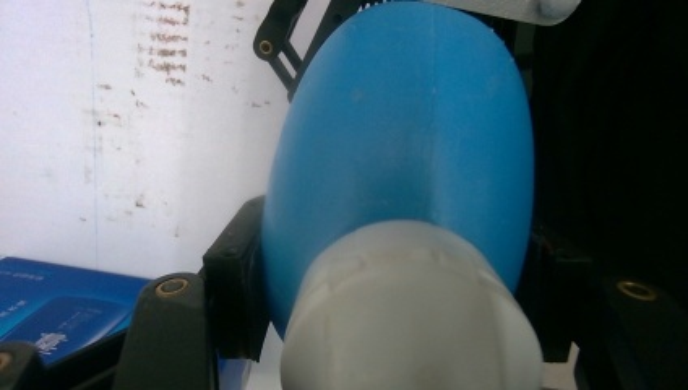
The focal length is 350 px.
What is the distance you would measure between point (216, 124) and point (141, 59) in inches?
3.04

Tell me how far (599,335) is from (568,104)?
0.306 m

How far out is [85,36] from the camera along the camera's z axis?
0.281 metres

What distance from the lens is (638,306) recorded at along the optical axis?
6.2 cm

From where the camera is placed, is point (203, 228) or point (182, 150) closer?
point (182, 150)

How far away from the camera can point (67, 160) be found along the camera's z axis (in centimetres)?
31.0

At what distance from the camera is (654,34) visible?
276 mm

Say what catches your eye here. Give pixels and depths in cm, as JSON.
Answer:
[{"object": "grey cap", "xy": [409, 312], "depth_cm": 5.0}]

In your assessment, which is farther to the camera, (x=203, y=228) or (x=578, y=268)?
(x=203, y=228)

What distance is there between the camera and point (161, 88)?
291 mm

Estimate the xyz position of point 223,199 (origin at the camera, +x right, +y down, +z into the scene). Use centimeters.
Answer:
(-10.8, 0.4, 31.7)

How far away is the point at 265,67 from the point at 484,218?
259mm

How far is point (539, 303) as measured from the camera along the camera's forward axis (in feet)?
0.249

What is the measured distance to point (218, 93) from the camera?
29.1 centimetres

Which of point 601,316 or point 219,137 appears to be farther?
point 219,137

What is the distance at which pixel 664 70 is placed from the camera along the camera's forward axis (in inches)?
11.06

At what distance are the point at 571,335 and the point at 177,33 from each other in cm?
31.5

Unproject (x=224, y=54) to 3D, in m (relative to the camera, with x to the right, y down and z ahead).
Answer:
(-0.095, -0.113, 0.282)
